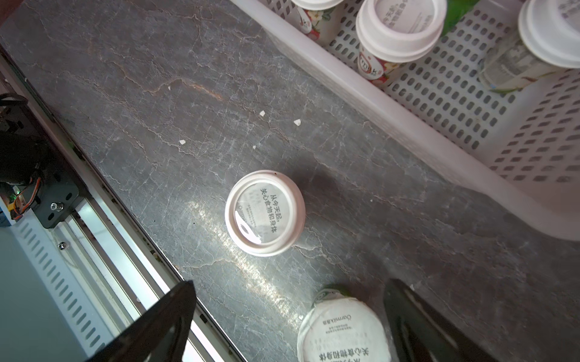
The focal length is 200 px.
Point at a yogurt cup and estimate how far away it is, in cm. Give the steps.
Position in the image: (264, 204)
Opposite edges: (225, 213), (305, 213)
Size in the image = 305 - 225 = 80 px
Physical size ≈ 6.9 cm
Depth = focal length · physical size / size in the image = 200 · 6.9 / 80 = 17.2 cm
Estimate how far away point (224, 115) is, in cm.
27.6
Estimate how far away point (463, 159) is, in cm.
13.3
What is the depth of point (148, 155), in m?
0.282
